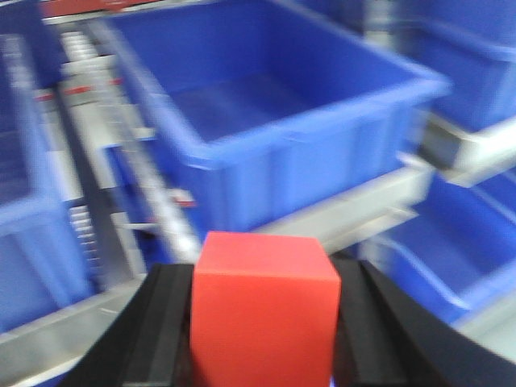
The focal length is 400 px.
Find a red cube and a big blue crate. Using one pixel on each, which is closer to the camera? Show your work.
Red cube: pixel (266, 296), depth: about 9.2 cm
Big blue crate: pixel (276, 112), depth: about 77.6 cm
Compare the depths: 9.2 < 77.6
Closer to the camera: red cube
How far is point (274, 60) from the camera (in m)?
0.869
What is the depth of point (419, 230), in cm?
120.0
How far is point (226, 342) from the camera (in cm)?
9.5
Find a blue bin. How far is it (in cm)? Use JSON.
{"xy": [450, 257], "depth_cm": 111.0}
